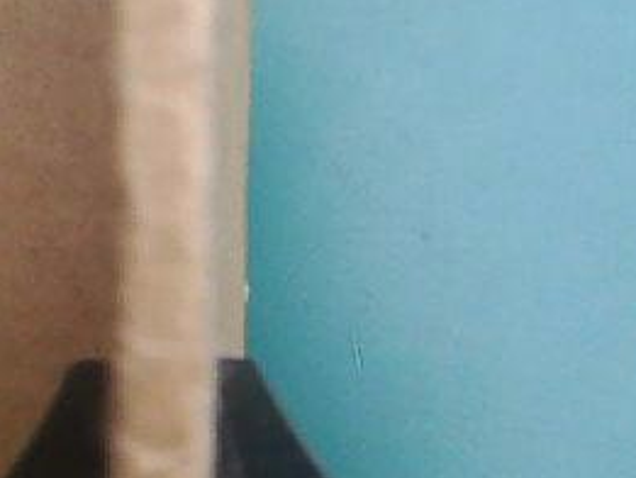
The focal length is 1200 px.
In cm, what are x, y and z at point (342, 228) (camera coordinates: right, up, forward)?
(0.7, 0.3, 34.7)

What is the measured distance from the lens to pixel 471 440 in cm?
34.3

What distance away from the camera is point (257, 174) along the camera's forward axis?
13.67 inches

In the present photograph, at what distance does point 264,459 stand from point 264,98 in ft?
0.84

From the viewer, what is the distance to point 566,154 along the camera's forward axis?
1.150 ft

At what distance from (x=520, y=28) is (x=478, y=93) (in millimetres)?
23

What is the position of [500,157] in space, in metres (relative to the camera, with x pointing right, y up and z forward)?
(0.051, 0.023, 0.350)

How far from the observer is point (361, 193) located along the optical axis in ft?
1.14

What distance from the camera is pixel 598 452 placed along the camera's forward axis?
1.128 ft

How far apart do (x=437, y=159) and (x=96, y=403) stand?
0.826 ft

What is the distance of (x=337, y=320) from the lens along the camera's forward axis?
345mm

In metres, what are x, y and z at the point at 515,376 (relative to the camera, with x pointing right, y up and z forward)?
(0.053, -0.037, 0.345)

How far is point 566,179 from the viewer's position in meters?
0.35

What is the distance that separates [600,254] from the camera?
1.143 feet

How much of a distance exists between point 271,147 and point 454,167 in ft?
0.17

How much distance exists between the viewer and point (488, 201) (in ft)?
1.14

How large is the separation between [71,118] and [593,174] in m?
0.22
